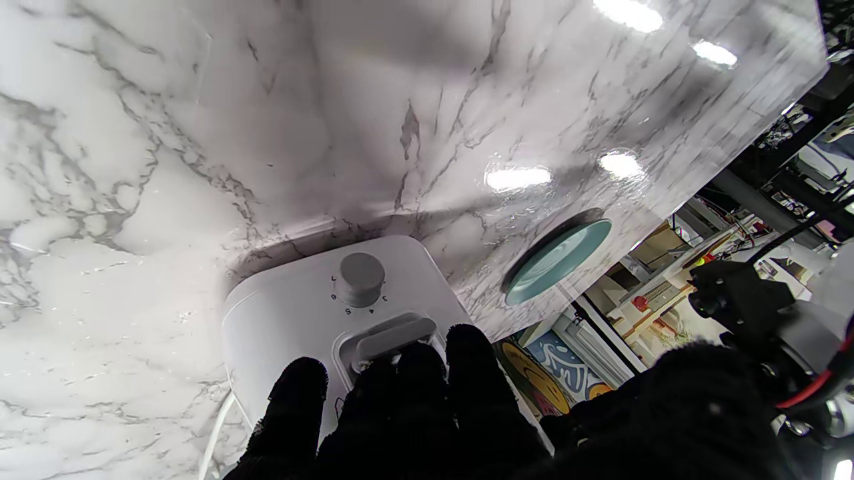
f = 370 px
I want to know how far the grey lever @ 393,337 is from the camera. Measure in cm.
About 18.4 cm.
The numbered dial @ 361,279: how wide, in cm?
Looks like 2.3 cm.
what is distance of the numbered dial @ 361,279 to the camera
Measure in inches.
Around 7.5 in.
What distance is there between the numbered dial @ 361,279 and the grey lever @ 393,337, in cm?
I'd say 3.4 cm.
